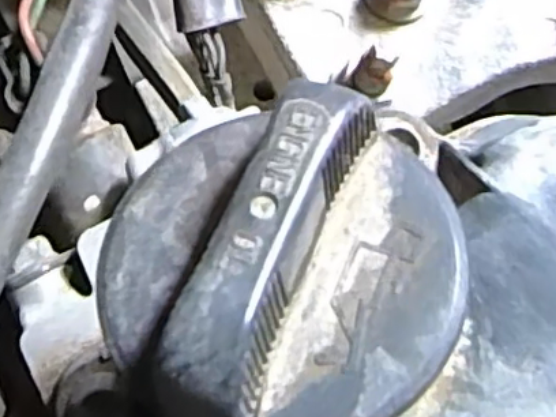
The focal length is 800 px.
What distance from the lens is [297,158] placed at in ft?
0.305

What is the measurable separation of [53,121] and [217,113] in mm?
43

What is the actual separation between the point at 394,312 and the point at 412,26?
0.137 meters

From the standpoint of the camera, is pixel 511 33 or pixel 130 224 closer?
pixel 130 224

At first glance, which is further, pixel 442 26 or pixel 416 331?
pixel 442 26

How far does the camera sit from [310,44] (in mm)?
217

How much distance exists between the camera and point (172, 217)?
108mm

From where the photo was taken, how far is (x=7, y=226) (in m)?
0.127

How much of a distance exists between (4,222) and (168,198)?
0.034 meters

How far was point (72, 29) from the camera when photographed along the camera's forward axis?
0.465 ft

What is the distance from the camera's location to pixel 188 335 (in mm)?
85

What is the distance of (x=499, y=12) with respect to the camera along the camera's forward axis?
21.4 centimetres

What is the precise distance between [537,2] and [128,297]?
0.507ft

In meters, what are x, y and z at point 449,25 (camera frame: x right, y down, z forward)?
(0.046, -0.049, 0.218)

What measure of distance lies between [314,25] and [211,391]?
0.152 m

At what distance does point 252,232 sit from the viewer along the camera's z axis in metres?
0.089

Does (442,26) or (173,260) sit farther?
(442,26)

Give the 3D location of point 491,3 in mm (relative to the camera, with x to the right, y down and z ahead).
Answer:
(56, -54, 215)

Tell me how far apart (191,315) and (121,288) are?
0.021 meters

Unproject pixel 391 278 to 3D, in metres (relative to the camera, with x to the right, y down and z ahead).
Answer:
(0.014, 0.009, 0.100)

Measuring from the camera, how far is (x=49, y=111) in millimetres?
135
